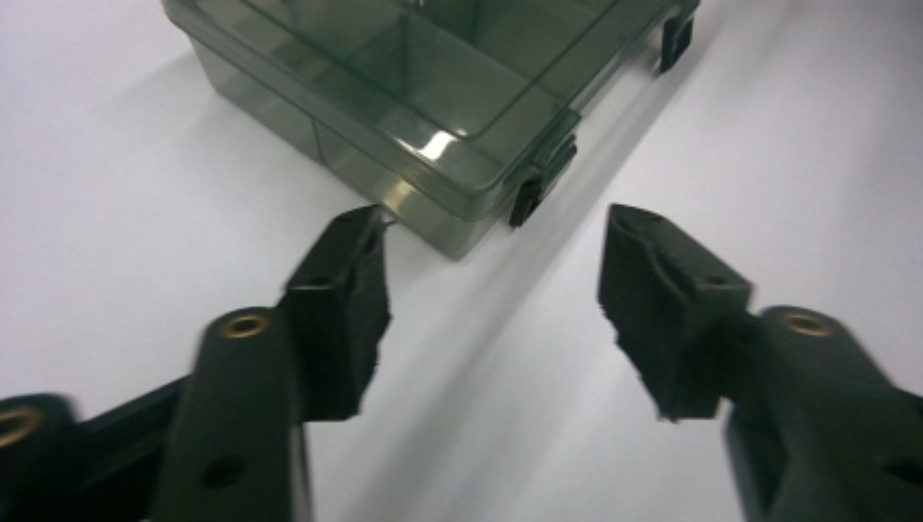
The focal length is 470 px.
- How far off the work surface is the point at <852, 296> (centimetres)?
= 0.0
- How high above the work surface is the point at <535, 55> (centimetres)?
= 1.8
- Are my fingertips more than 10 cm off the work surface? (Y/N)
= N
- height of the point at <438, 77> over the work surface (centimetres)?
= 2.5
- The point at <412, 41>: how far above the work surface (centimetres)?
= 3.5
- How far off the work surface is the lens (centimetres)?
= 14.5
